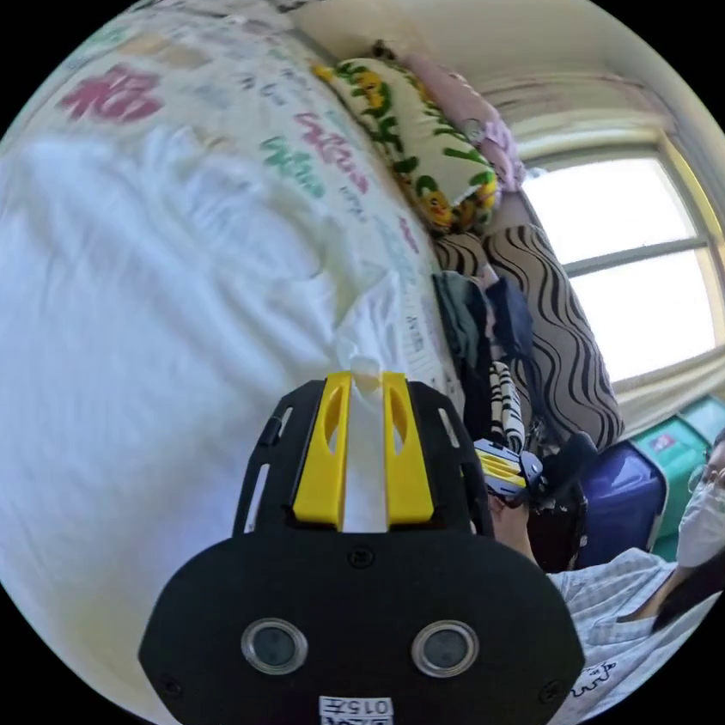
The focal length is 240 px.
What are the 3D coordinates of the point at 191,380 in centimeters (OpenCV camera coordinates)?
(-11.1, 1.1, 13.4)

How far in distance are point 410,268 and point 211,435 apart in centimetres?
57.2

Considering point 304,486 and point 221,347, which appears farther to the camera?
point 221,347

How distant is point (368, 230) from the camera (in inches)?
16.57

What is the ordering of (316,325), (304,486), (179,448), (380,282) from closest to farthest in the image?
(304,486), (179,448), (316,325), (380,282)

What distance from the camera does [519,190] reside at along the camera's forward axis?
103.2cm

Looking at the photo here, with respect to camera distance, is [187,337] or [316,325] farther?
[316,325]

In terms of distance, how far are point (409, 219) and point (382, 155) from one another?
1.114ft

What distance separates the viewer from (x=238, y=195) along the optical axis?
0.620 ft

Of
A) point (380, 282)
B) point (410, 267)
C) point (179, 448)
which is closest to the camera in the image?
point (179, 448)

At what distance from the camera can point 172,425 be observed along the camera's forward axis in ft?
0.383

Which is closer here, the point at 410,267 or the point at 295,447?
the point at 295,447

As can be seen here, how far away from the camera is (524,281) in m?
0.917

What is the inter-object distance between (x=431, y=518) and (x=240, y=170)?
1.069 feet

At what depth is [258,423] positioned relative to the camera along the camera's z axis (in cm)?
16.8

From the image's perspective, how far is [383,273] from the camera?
0.424 m

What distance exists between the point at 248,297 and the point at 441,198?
96.8 centimetres

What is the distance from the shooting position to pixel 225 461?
0.454 feet

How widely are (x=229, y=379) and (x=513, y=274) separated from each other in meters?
1.189

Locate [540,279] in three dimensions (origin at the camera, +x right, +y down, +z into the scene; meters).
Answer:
(0.815, -0.386, 0.886)

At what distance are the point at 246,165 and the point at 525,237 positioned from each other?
4.044 feet

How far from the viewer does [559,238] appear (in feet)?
3.890

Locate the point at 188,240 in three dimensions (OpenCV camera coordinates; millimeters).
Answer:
(-135, -94, 144)
